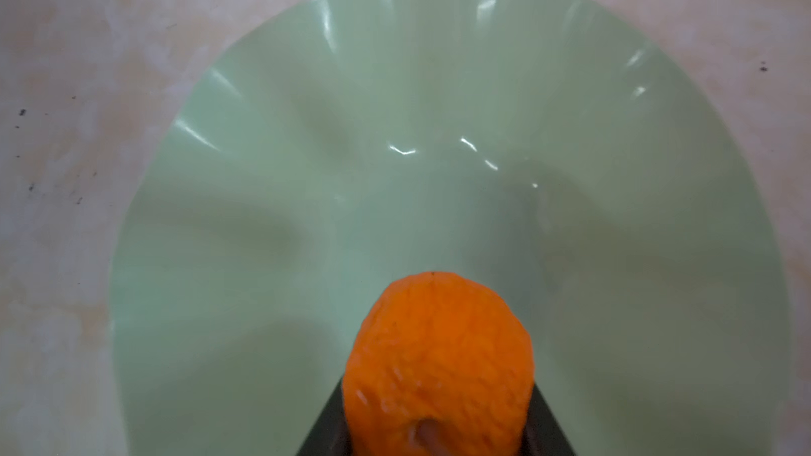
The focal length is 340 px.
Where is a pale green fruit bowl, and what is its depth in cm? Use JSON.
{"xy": [445, 119], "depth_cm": 17.0}
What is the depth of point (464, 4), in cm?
14.1
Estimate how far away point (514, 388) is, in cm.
6.7
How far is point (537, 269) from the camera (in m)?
0.163
